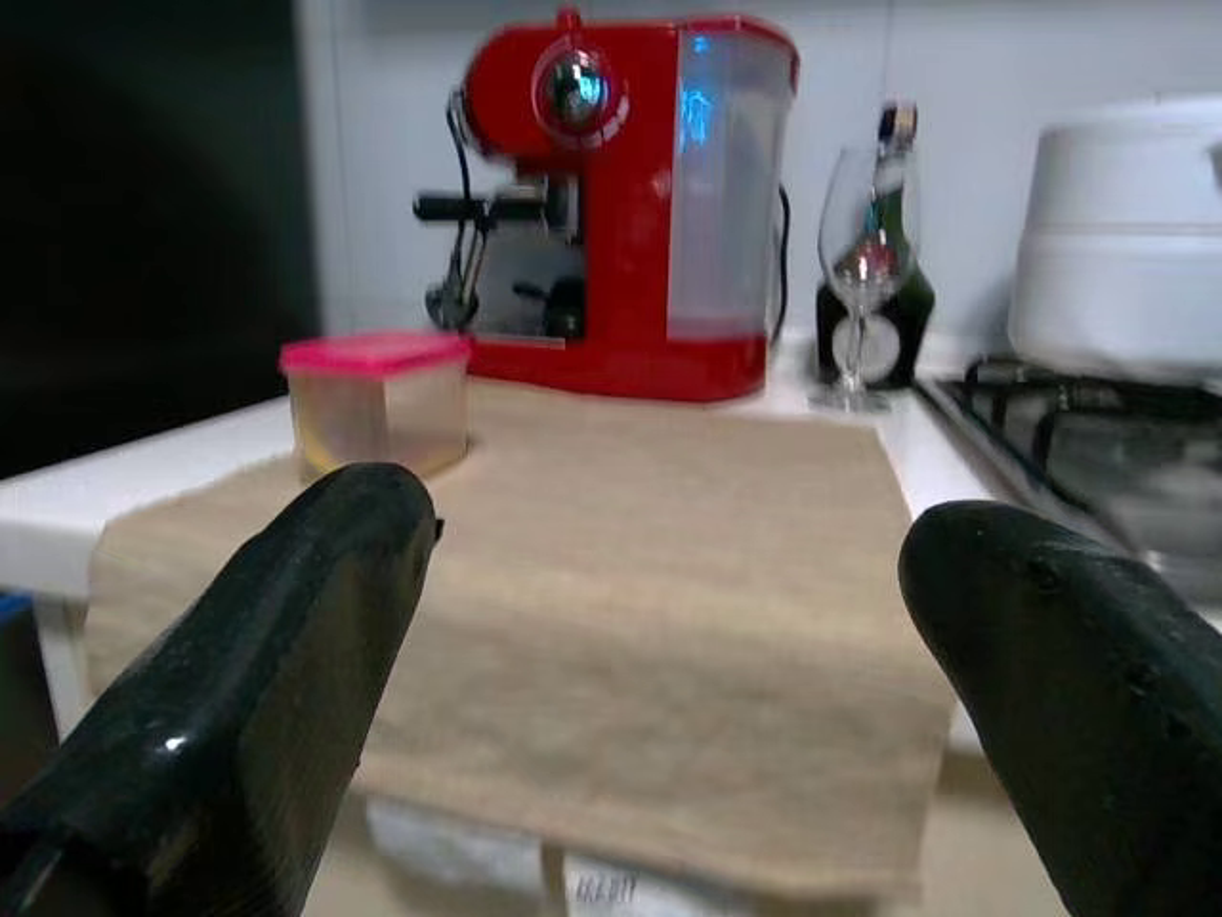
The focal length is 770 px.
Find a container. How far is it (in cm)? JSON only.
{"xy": [377, 404], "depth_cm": 35.2}
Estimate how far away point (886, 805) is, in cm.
25.4
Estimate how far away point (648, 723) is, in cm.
26.8
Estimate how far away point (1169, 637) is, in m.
0.06
